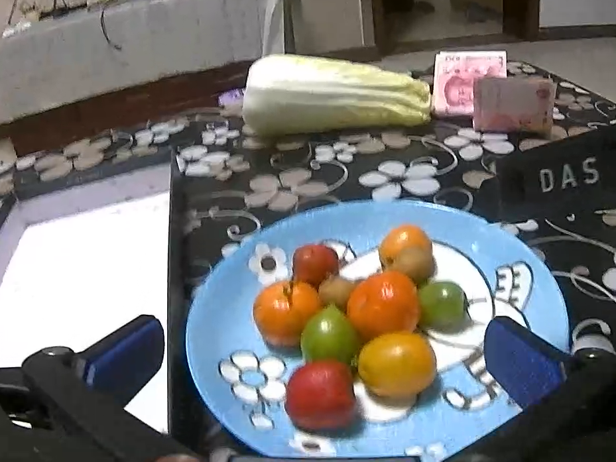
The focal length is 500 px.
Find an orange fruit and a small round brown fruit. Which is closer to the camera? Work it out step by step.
Orange fruit: at (383, 305), depth: about 25.4 cm
Small round brown fruit: at (416, 263), depth: about 28.5 cm
Comparison: 25.4 < 28.5
Closer to the camera: orange fruit
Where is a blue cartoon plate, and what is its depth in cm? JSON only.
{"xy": [239, 376], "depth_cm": 25.2}
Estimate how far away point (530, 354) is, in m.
0.107
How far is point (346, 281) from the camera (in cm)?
29.1
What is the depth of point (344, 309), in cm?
28.3
